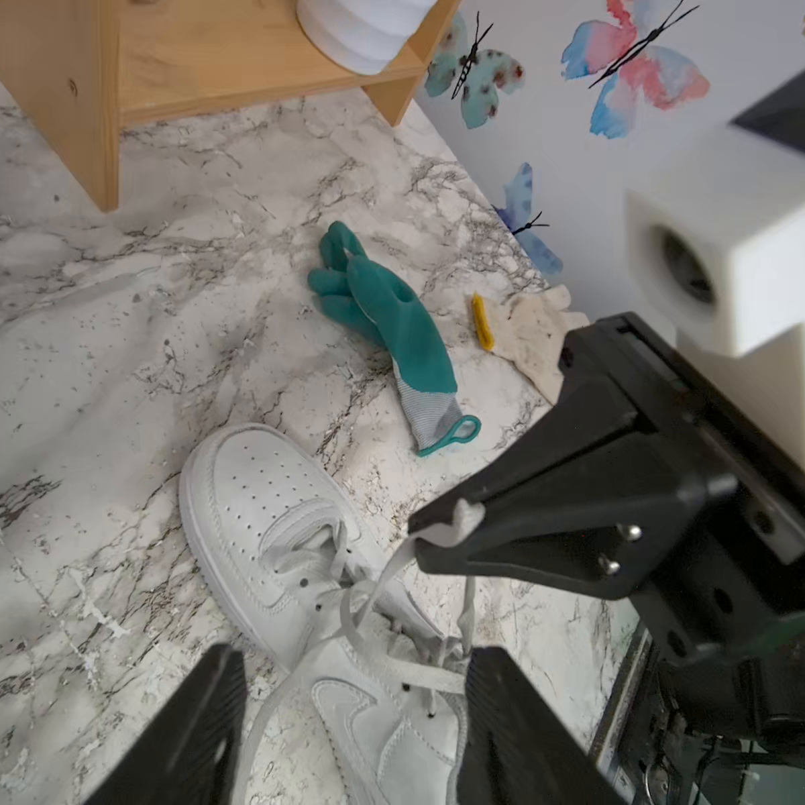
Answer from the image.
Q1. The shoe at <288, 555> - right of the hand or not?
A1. No

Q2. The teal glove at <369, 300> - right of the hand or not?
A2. Yes

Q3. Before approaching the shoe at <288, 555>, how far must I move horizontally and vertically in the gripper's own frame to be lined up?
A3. Left by 3.3 centimetres, down by 7.6 centimetres

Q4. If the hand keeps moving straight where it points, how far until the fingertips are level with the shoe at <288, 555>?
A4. About 11.1 centimetres

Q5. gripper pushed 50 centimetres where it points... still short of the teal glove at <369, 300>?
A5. No

